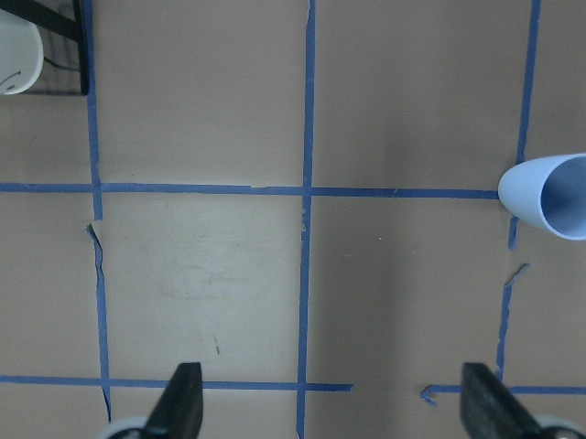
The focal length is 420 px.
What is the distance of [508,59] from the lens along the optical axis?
461 millimetres

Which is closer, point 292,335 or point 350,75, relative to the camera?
point 350,75

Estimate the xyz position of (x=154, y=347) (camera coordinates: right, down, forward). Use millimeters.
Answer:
(-170, 153, 511)

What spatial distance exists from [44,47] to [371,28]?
0.350 meters

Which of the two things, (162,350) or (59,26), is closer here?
(59,26)

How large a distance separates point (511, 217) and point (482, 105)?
0.131 metres

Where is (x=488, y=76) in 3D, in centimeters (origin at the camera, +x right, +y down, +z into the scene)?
(21.1, -15.9, 46.4)

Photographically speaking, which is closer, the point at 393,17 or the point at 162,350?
the point at 393,17

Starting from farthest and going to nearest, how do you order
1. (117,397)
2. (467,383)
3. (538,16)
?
(117,397)
(538,16)
(467,383)

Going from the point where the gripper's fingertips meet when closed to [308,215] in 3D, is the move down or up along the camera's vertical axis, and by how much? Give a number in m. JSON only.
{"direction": "up", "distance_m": 0.064}

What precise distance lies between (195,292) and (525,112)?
42.6cm

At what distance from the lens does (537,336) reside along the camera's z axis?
0.508m

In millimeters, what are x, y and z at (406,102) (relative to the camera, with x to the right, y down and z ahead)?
(122, -131, 468)

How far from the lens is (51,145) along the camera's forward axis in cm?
47.5

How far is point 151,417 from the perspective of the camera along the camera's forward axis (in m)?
0.113

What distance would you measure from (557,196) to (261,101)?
33.8 cm

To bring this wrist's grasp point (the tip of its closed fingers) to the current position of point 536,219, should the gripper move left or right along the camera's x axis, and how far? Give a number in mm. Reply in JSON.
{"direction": "right", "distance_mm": 212}

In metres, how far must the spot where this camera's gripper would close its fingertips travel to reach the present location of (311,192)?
0.335

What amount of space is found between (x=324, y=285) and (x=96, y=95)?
0.333 meters

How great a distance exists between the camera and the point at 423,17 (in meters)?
0.455

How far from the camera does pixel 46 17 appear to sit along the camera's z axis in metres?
0.384

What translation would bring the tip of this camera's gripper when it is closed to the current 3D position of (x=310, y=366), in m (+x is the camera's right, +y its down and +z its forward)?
(0.006, 0.119, 0.354)

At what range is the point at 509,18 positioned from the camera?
1.491 ft

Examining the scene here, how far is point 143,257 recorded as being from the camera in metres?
0.495

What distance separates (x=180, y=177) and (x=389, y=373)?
1.116ft

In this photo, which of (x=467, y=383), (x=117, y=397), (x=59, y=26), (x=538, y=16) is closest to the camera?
(x=467, y=383)

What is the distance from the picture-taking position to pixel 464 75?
0.463m
